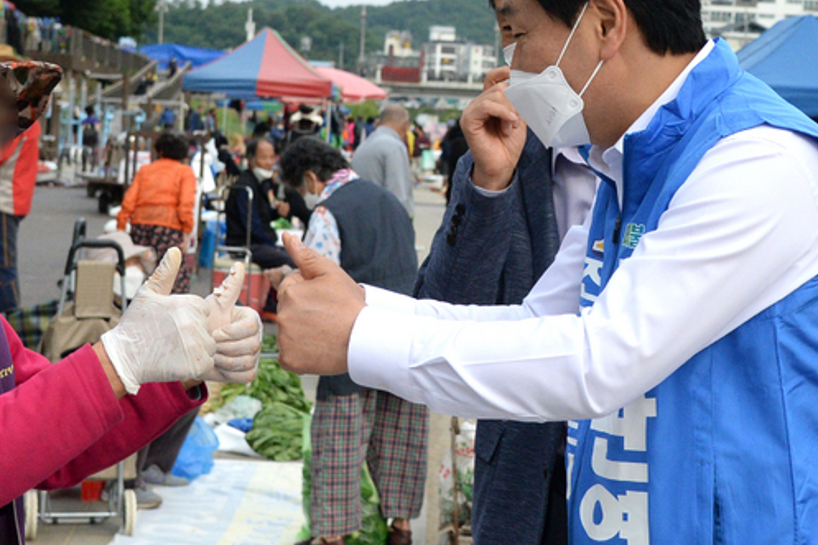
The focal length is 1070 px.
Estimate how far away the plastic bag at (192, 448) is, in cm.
656.6
